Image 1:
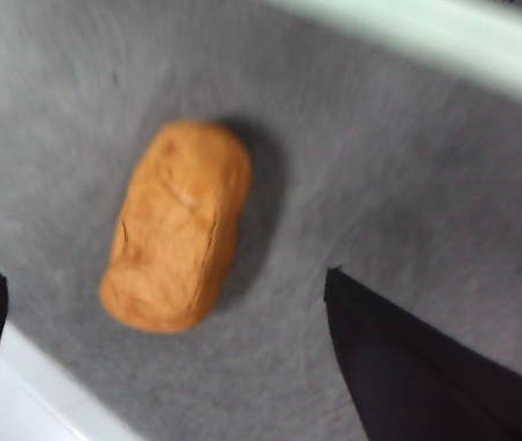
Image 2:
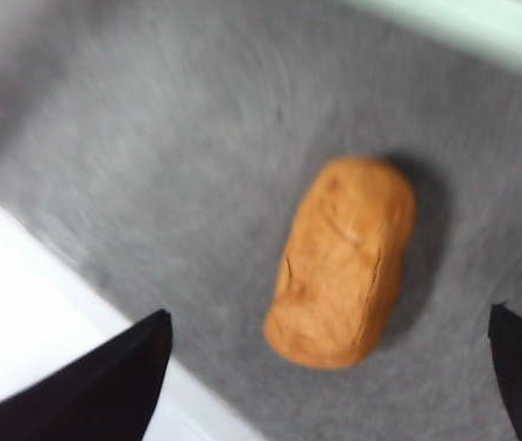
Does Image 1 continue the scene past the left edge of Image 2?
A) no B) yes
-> A) no
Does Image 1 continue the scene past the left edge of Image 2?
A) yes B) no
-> B) no
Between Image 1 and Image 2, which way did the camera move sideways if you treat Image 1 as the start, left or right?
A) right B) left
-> B) left
